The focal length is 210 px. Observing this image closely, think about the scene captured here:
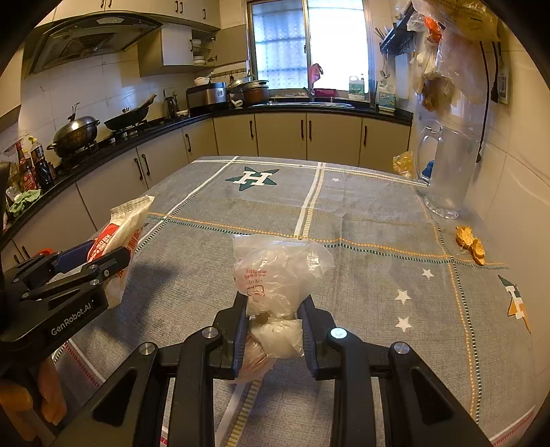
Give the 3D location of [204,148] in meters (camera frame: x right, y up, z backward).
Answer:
(-0.502, 0.663, -1.417)

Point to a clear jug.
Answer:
[442, 172]

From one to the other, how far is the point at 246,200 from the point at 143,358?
0.30m

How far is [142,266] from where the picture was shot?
0.23 meters

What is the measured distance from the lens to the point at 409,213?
288 millimetres

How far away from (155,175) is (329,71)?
5.479ft

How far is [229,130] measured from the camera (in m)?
1.45

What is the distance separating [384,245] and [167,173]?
1.27 meters

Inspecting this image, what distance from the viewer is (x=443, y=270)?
0.631 feet

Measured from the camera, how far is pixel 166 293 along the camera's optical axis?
0.19 metres

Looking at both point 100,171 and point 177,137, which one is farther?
point 177,137

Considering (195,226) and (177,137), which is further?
(177,137)

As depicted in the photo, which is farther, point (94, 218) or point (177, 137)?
point (177, 137)

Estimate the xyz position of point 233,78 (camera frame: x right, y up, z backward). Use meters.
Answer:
(-0.364, 1.543, -1.604)

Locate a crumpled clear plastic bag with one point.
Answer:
(275, 272)

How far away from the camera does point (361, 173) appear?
410mm

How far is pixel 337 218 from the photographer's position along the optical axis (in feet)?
0.93

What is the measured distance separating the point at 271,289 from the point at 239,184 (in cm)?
31.6

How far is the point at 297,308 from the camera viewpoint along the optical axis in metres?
0.10
